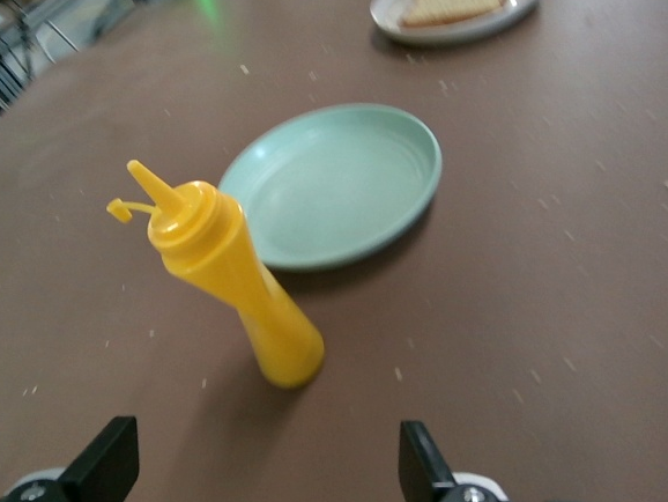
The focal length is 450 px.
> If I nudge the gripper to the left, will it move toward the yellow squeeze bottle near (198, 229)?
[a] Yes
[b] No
a
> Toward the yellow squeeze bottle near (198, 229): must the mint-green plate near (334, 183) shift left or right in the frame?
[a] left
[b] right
a
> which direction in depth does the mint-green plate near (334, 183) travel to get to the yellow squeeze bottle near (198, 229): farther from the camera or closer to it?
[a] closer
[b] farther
a
